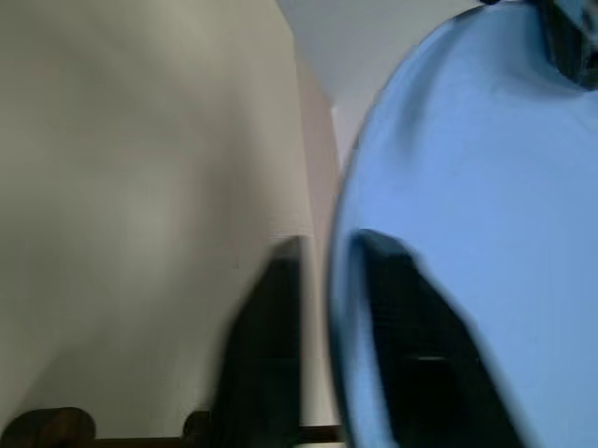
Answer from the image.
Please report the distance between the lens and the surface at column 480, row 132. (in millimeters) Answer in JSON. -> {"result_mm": 129}
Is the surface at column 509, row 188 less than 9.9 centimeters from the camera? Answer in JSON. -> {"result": false}
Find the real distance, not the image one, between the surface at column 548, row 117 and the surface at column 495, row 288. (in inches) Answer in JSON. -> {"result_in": 2.9}
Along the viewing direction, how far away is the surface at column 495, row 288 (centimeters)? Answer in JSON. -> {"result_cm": 12.3}
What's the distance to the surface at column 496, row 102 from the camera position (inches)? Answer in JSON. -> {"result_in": 5.2}
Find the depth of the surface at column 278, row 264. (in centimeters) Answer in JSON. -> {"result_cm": 7.9}
